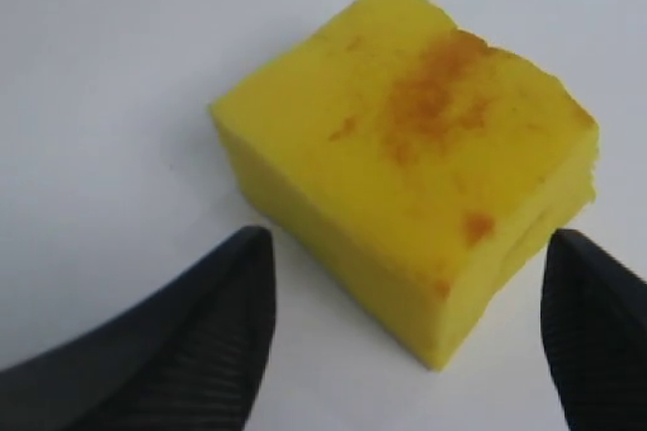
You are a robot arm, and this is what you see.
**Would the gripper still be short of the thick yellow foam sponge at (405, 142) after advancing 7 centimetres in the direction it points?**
Yes.

